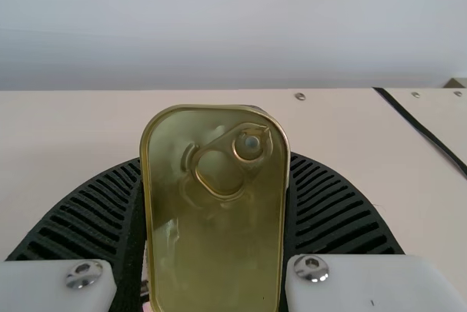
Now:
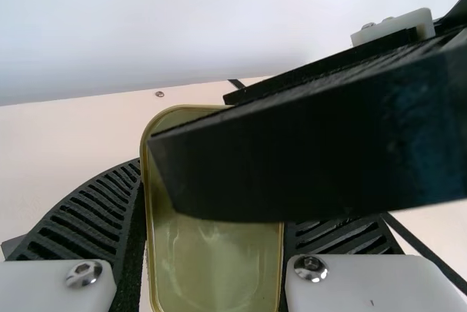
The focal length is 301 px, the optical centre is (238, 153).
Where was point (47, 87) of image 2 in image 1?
[176, 71]
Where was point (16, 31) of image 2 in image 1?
[162, 1]
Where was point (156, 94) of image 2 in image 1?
[296, 96]
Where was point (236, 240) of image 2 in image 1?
moved
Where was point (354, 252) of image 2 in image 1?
on the gripper
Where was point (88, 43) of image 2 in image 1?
[232, 24]
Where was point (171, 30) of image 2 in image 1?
[326, 18]
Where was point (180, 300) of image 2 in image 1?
moved
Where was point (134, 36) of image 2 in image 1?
[284, 21]
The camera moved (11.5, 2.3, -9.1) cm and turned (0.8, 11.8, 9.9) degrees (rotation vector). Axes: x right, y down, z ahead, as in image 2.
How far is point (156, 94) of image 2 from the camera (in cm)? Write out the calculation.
Match in image 1: (296, 96)
Lens distortion: small
With the camera's turn undone = (296, 96) rotated by (-0.8, -11.8, -9.9) degrees = (223, 97)
Parallax in x = 223 - 156 = 67 px
Pixels from centre = 223 - 238 = -15 px
Depth = (focal length * move right - pixels from centre * move ahead) / parallax = (301 * 11.5 - (-15) * (-9.1)) / 67 = (3461.5 - 136.5) / 67 = 3325 / 67 = 49.6 cm
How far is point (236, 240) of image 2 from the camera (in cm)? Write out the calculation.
Match in image 1: it moved, so can't triangulate
Estimated depth: about 11.1 cm
